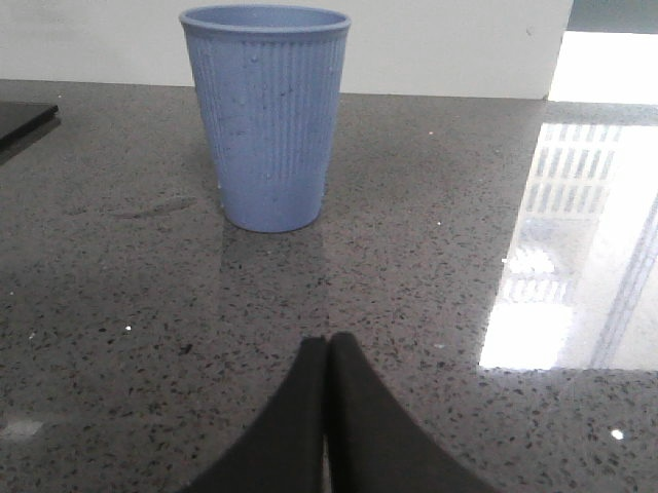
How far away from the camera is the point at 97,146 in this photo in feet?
1.247

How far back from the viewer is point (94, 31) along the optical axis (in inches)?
19.73

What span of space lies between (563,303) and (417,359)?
0.084m

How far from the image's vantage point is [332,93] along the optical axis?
0.808ft

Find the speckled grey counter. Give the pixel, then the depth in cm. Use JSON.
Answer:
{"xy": [122, 308], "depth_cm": 21.9}

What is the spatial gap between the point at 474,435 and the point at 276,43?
0.172 m

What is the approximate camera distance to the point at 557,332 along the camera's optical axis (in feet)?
0.714

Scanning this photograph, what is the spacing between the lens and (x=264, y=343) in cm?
20.3

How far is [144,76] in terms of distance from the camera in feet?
1.713

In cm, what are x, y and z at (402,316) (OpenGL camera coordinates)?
(3.1, -3.6, -22.2)

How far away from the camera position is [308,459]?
6.8cm

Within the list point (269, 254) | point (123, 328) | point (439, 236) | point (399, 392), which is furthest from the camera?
point (439, 236)

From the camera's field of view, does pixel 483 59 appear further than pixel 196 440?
Yes

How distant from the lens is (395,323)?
21.7cm

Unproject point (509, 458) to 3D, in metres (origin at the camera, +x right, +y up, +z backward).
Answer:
(0.057, -0.072, -0.163)

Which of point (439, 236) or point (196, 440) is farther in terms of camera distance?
point (439, 236)

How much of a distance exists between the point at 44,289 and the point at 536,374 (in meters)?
0.213

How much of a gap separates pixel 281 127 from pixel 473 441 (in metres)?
0.156
